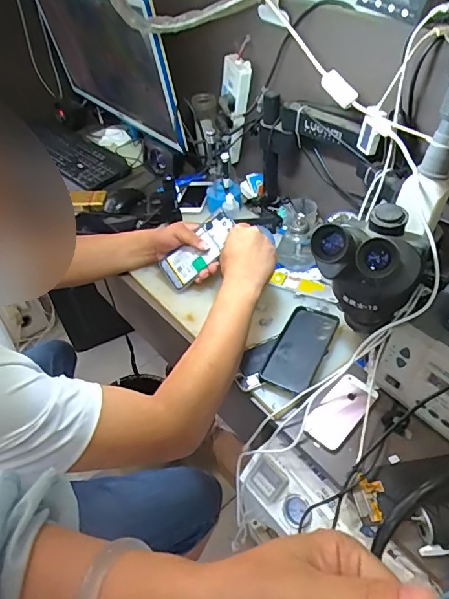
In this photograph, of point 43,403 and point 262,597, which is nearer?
point 262,597

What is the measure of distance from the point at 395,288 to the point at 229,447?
848mm

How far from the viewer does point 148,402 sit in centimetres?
59.5

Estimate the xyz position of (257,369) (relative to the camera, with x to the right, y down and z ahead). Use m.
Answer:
(0.052, 0.108, 0.712)

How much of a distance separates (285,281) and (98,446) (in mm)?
448

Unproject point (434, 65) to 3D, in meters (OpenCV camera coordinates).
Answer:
(0.296, -0.331, 0.645)

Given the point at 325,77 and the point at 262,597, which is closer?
the point at 262,597

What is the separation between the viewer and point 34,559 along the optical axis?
292 mm

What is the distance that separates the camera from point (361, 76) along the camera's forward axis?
2.388 ft

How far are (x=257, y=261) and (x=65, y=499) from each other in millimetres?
433

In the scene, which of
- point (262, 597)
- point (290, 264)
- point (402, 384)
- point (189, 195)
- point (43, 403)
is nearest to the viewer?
point (262, 597)

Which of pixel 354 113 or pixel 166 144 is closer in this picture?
pixel 354 113

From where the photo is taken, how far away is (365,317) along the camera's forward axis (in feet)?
2.054

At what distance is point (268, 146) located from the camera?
2.946 feet

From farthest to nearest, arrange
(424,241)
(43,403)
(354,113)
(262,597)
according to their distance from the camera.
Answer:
(354,113), (424,241), (43,403), (262,597)

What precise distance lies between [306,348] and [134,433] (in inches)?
11.91

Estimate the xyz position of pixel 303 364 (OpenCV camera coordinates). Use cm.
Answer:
(12.2, 10.1, 70.7)

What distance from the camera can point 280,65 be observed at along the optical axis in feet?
2.755

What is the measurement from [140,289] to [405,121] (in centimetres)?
55.0

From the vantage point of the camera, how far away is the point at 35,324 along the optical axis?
1.742 m

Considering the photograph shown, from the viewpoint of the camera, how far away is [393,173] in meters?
0.736

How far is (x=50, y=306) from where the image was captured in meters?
1.709

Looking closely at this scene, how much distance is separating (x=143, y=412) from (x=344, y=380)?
12.08 inches
